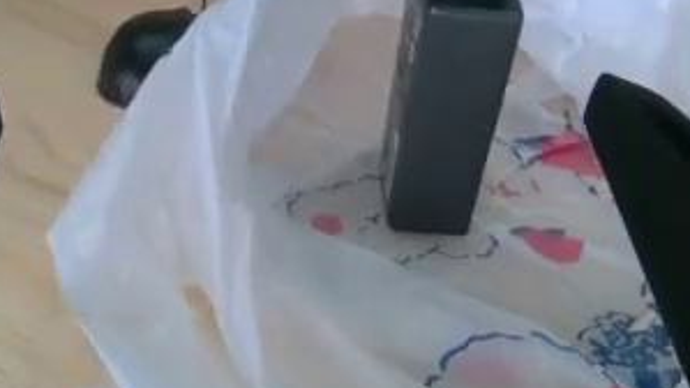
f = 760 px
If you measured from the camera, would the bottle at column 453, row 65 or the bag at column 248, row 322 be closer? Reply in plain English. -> From the camera's viewpoint, the closer of the bottle at column 453, row 65 and the bag at column 248, row 322 is the bag.
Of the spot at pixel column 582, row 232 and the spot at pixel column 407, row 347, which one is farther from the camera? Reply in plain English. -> Measured from the camera, the farther of the spot at pixel column 407, row 347 and the spot at pixel column 582, row 232 is the spot at pixel column 582, row 232.
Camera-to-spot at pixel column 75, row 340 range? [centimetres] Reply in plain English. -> In this image, the depth of the spot at pixel column 75, row 340 is roughly 25.8 cm.
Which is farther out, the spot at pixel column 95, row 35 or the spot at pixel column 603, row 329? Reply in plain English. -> As for the spot at pixel column 95, row 35 and the spot at pixel column 603, row 329, the farther away is the spot at pixel column 95, row 35.
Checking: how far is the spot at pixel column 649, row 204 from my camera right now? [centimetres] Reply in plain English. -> Measured from the camera, the spot at pixel column 649, row 204 is 11.2 cm away.
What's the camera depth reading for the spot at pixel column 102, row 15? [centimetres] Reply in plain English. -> The spot at pixel column 102, row 15 lies at roughly 46.5 cm from the camera.
